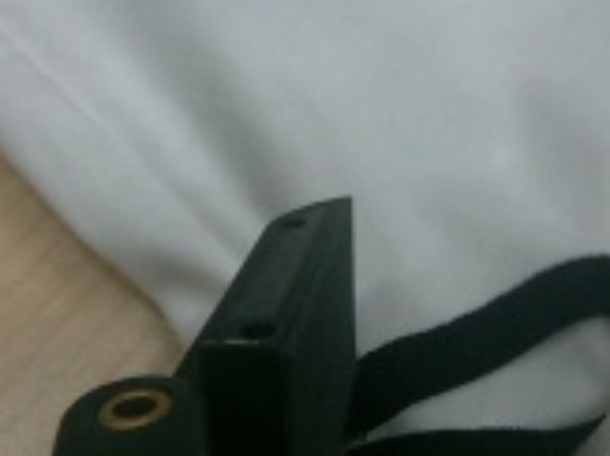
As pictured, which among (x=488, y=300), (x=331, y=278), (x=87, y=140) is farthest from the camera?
(x=87, y=140)

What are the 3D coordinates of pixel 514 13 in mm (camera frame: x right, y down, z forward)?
(42, -43, 158)

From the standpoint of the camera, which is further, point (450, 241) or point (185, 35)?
point (185, 35)

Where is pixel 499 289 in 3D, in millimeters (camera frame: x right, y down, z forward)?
(28, 9, 115)

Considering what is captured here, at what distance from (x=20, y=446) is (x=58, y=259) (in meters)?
0.03

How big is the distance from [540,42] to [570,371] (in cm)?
7.5

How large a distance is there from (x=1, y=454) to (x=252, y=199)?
1.95 inches

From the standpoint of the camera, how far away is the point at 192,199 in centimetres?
12.2

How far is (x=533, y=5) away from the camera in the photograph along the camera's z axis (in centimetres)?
15.9

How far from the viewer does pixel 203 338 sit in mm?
73

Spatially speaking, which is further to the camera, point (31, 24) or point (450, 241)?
point (31, 24)

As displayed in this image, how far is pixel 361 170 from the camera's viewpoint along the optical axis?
128 mm

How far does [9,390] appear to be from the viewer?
0.13m

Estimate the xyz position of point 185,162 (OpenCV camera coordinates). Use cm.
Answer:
(-1.7, -1.0, 12.7)

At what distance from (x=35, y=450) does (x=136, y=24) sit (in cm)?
7.1

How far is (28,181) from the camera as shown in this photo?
14.5 cm

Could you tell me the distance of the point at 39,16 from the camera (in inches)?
5.82

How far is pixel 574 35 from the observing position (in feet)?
0.51

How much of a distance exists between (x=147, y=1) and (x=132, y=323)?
5.9 cm

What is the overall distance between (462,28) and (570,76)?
0.076ft

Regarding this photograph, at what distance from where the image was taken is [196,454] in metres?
0.06

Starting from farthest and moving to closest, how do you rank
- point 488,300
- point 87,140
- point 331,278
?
1. point 87,140
2. point 488,300
3. point 331,278
